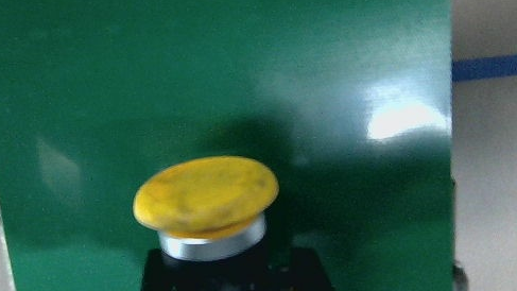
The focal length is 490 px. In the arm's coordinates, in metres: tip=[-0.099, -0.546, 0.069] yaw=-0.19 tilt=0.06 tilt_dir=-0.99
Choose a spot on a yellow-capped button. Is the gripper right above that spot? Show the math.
Yellow-capped button: pixel (208, 197)
Where the gripper would land: (236, 274)
Gap right in the image: about -0.009 m
Gap up in the image: about 0.035 m
Image right, in the arm's axes = (cos(yaw), sin(yaw)) = (cos(-0.19), sin(-0.19)) = (0.982, -0.189)
Image up, in the arm's axes = (-sin(yaw), cos(yaw)) = (0.189, 0.982)
Move = gap right * image right + gap up * image up = -0.009 * (0.982, -0.189) + 0.035 * (0.189, 0.982) = (-0.002, 0.036) m
Target = tip + move = (-0.099, -0.546) + (-0.002, 0.036) = (-0.101, -0.510) m
Distance to move = sqrt((-0.002)^2 + 0.036^2) = 0.036 m
Lined up (within 0.02 m)? 0.036 >= 0.02, so no
